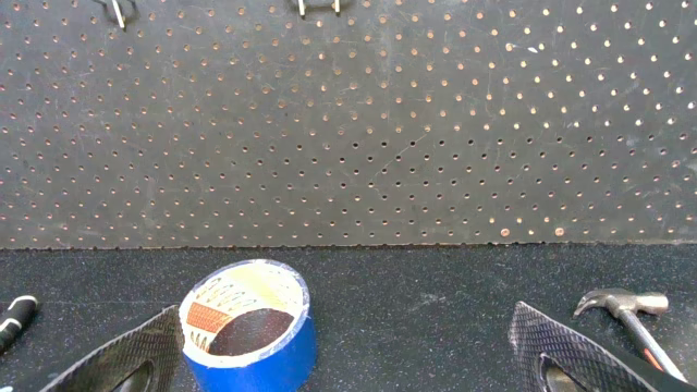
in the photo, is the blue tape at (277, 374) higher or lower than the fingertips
lower

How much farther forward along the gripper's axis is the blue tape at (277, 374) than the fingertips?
~6.6cm

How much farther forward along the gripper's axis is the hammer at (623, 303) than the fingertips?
~12.6cm

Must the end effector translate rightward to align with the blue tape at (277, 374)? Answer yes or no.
no

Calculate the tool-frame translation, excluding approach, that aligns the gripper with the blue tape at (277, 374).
left by 4.4cm; down by 12.3cm

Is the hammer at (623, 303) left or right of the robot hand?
right

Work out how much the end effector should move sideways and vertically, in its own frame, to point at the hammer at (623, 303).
right by 20.4cm; down by 12.0cm

